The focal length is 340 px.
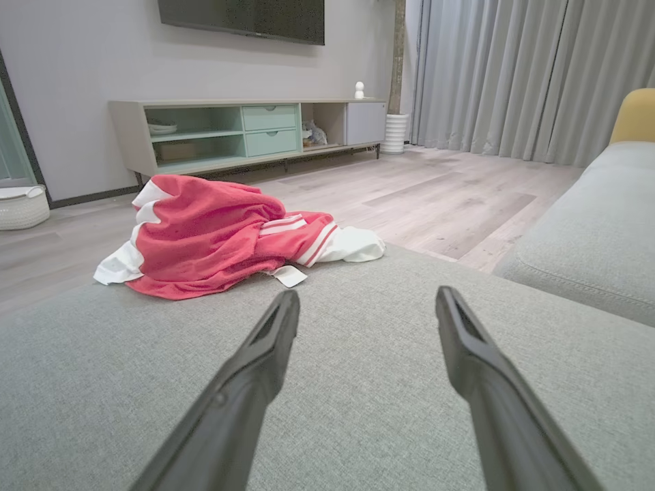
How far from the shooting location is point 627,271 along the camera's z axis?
17.27 inches

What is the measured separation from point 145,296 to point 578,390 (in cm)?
40.8

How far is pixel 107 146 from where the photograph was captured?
6.520 feet

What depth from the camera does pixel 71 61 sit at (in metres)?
1.779

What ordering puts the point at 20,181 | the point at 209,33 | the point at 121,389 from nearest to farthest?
the point at 121,389
the point at 20,181
the point at 209,33

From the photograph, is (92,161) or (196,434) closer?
(196,434)

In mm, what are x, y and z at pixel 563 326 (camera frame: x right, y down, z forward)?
(220, 75, 288)

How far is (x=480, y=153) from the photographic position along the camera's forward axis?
11.635ft

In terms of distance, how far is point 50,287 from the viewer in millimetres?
1161

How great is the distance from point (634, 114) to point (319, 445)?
2.858 metres

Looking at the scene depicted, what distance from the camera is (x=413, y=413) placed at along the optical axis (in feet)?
0.681

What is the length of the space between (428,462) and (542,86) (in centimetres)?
374.6

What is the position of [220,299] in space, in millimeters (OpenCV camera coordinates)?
(-109, 56, 355)

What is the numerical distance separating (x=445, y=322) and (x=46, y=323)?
1.356 feet

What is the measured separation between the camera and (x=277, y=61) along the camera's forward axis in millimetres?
2553

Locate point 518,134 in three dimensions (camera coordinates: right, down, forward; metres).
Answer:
(1.883, -1.098, 3.219)

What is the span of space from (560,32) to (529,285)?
11.187 feet

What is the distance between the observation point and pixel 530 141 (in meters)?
3.166

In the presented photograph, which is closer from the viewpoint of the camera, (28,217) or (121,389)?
(121,389)

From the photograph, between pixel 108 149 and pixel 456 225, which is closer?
pixel 456 225

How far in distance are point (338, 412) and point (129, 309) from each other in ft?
0.825

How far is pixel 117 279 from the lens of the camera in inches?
16.28

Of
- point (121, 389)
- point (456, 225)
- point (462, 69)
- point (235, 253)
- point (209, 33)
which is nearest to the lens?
point (121, 389)
